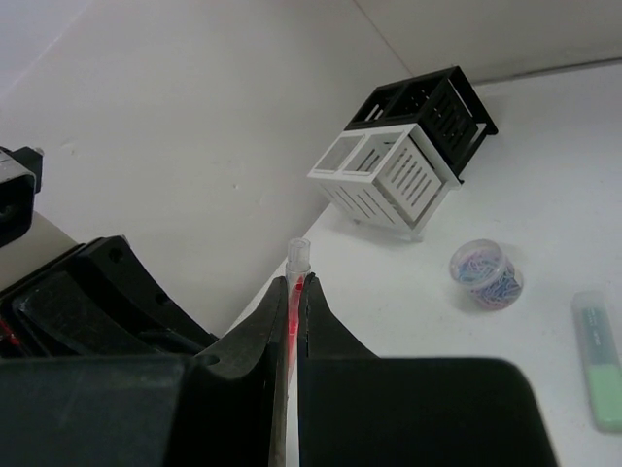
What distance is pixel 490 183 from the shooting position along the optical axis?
1.743 feet

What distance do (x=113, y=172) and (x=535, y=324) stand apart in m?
0.687

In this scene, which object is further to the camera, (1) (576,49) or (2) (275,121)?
(2) (275,121)

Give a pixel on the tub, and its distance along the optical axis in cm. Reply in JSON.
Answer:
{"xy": [486, 274], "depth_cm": 38.7}

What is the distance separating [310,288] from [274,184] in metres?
0.700

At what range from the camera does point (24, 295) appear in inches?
6.20

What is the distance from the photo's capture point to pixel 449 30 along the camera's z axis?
69.9 centimetres

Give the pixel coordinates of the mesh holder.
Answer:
(428, 102)

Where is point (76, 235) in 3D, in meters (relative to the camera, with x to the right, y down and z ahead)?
(-0.424, 0.000, 0.682)

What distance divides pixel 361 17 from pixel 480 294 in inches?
26.49

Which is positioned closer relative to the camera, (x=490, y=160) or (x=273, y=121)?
(x=490, y=160)

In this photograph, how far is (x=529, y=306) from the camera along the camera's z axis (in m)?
0.387

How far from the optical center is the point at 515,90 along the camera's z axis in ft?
2.042

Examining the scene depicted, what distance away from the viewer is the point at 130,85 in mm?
671

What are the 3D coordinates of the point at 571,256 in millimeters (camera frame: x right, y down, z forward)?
(265, 21, 388)

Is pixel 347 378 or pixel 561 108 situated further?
pixel 561 108

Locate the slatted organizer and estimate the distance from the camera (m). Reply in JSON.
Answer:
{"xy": [389, 180], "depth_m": 0.517}

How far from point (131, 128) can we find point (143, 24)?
179mm

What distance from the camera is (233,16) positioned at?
71.4 cm

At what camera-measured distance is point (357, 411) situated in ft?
0.099
